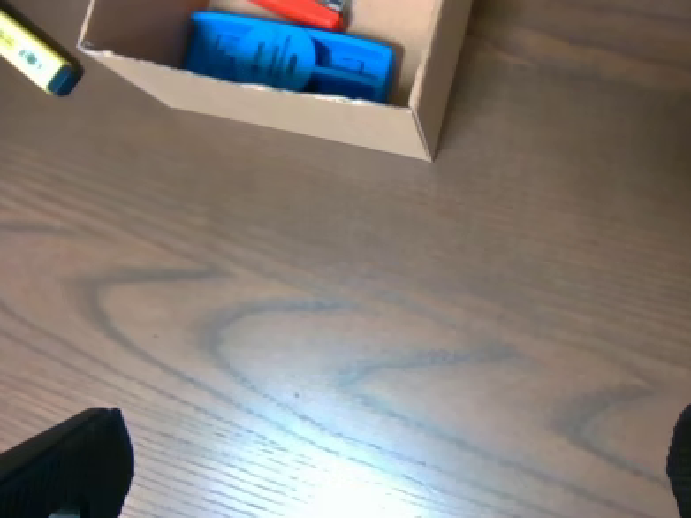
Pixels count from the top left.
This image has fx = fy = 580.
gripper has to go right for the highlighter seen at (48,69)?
No
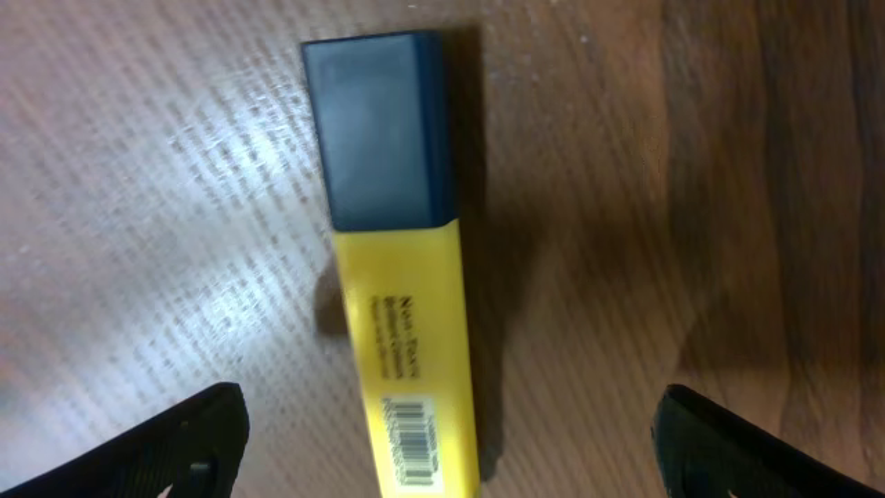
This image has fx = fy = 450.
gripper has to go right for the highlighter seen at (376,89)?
No
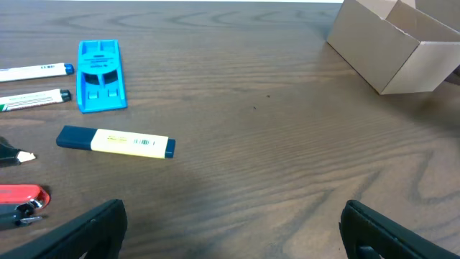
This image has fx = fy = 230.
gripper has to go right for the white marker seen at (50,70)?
No
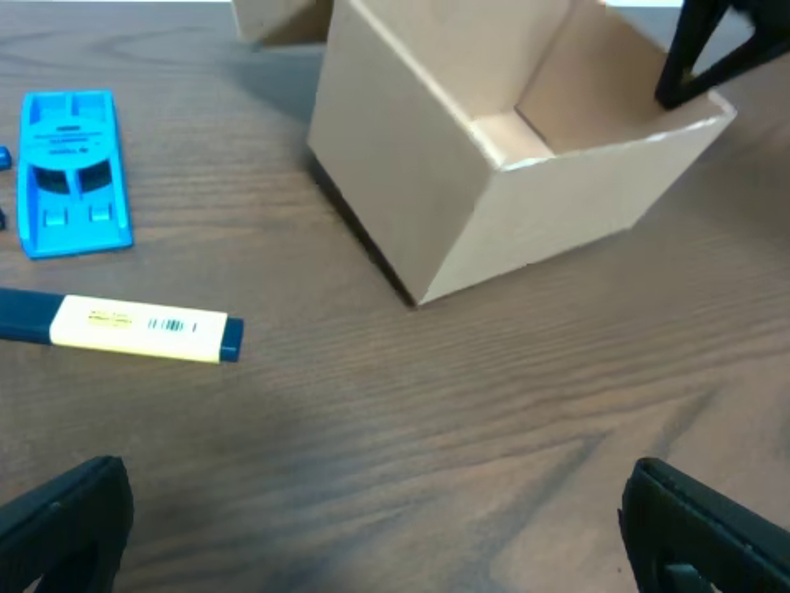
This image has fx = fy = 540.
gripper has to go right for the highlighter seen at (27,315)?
No
